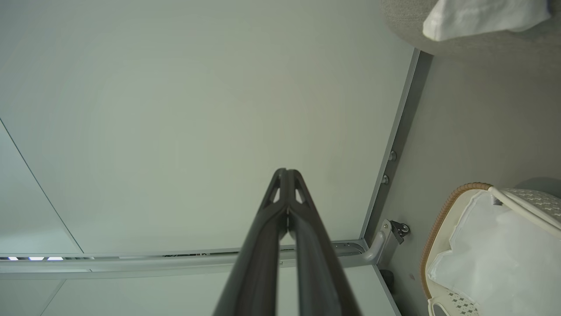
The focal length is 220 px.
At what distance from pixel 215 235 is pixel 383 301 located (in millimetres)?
638

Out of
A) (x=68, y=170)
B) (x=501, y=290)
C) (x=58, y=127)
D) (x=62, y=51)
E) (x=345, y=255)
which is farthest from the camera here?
(x=345, y=255)

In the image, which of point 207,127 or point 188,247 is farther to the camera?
point 188,247

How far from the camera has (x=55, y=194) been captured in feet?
2.250

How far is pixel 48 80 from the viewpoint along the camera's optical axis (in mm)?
522

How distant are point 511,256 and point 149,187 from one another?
3.020 feet

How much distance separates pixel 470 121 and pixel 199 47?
2.236 ft

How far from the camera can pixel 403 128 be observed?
0.739m

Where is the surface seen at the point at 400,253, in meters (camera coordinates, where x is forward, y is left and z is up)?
(0.766, -0.436, -0.350)

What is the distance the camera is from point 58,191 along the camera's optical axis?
2.238ft

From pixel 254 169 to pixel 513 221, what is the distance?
2.014 ft

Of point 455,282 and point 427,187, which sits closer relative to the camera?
point 455,282

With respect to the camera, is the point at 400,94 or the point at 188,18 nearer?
the point at 188,18

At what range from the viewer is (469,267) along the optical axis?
0.419 meters

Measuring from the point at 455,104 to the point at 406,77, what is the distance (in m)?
0.145

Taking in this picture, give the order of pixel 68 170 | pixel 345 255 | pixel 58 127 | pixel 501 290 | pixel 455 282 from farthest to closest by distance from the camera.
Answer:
1. pixel 345 255
2. pixel 68 170
3. pixel 58 127
4. pixel 455 282
5. pixel 501 290

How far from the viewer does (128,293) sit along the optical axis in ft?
2.262

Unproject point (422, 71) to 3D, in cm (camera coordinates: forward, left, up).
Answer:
(63.2, -42.9, 25.9)

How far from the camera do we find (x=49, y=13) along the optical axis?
45.6 cm

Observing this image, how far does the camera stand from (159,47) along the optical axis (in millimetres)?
520

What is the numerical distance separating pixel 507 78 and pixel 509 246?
32.5cm

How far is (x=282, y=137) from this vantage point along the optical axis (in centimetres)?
66.7

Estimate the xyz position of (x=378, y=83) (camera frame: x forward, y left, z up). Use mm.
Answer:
(604, -280, 211)
